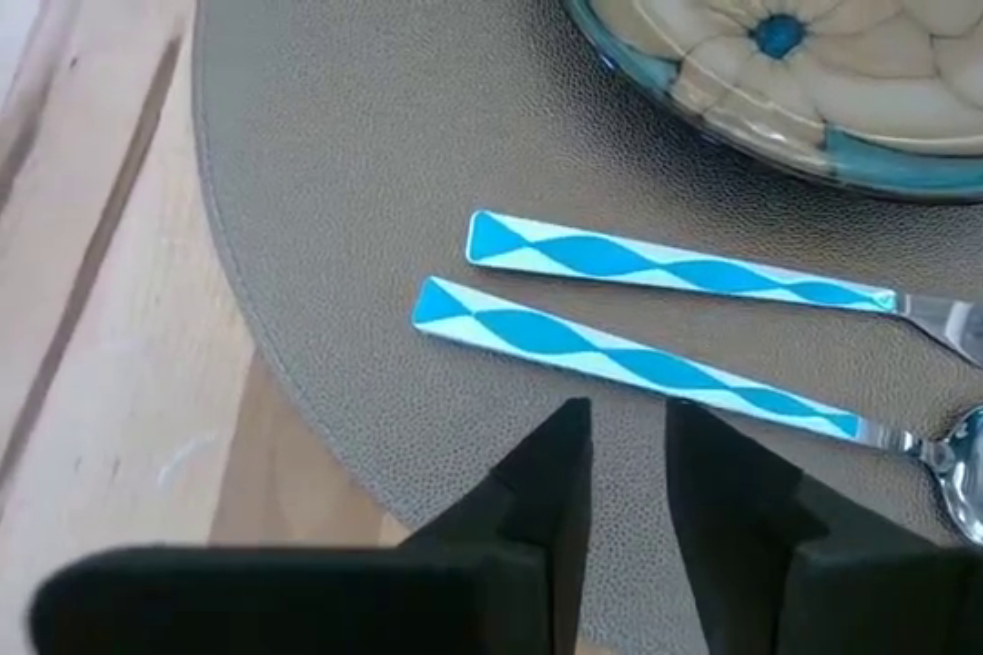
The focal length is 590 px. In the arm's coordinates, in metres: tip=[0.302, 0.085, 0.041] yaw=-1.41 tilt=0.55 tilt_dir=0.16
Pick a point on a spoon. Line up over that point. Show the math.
Spoon: pixel (632, 357)
Where the gripper would land: (615, 432)
Error right in the picture: about 0.005 m
Error up in the picture: about 0.019 m
Picture right, in the arm's axes = (cos(yaw), sin(yaw)) = (cos(-1.41), sin(-1.41)) = (0.160, -0.987)
Picture up, in the arm's axes = (-sin(yaw), cos(yaw)) = (0.987, 0.160)
Move = error right * picture right + error up * picture up = 0.005 * (0.160, -0.987) + 0.019 * (0.987, 0.160) = (0.020, -0.002) m
Target = tip + move = (0.302, 0.085) + (0.020, -0.002) = (0.322, 0.083) m
Distance to move = sqrt(0.020^2 + (-0.002)^2) = 0.02010 m
Lined up to begin with (within 0.02 m)? 0.02010 >= 0.02, so no
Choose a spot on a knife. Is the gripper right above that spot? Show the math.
Knife: pixel (689, 273)
Where the gripper would land: (615, 432)
Error right in the picture: about 0.021 m
Error up in the picture: about 0.044 m
Picture right, in the arm's axes = (cos(yaw), sin(yaw)) = (cos(-1.41), sin(-1.41)) = (0.160, -0.987)
Picture up, in the arm's axes = (-sin(yaw), cos(yaw)) = (0.987, 0.160)
Move = error right * picture right + error up * picture up = 0.021 * (0.160, -0.987) + 0.044 * (0.987, 0.160) = (0.047, -0.014) m
Target = tip + move = (0.302, 0.085) + (0.047, -0.014) = (0.349, 0.071) m
Distance to move = sqrt(0.047^2 + (-0.014)^2) = 0.049 m
Lined up (within 0.02 m)? 0.049 >= 0.02, so no
